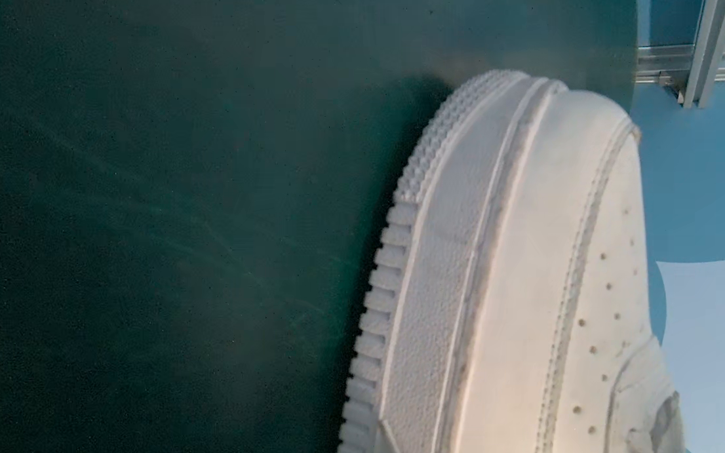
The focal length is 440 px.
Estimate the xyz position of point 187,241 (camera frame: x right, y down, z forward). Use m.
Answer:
(-0.024, 0.003, 0.068)

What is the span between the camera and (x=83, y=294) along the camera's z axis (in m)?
0.057

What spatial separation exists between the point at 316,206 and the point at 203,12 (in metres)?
0.033

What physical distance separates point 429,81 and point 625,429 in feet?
0.321

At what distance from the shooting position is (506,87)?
115 millimetres

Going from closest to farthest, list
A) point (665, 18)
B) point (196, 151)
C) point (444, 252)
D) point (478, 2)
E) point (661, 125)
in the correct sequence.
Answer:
point (196, 151), point (444, 252), point (478, 2), point (665, 18), point (661, 125)

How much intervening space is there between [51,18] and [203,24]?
0.058 feet

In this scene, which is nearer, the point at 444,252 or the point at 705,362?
the point at 444,252

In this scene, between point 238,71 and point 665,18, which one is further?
point 665,18

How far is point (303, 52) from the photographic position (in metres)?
0.084

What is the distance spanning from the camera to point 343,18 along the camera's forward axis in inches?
3.59

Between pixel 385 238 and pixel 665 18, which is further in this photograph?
pixel 665 18

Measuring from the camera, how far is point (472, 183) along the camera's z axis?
97 millimetres

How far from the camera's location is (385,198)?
0.108m

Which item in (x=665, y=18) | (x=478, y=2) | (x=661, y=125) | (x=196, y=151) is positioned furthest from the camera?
(x=661, y=125)

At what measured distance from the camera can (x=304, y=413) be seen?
90 millimetres

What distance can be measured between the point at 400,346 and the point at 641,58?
2.244 ft

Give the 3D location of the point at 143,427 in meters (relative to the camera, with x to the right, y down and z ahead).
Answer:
(-0.030, 0.026, 0.063)

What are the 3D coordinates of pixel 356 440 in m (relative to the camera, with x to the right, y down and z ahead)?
(-0.001, 0.043, 0.091)

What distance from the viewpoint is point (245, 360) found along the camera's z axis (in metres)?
0.077

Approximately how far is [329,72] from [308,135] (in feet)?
0.040

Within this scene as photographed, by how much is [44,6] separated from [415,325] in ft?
0.223

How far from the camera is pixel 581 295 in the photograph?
0.296 ft
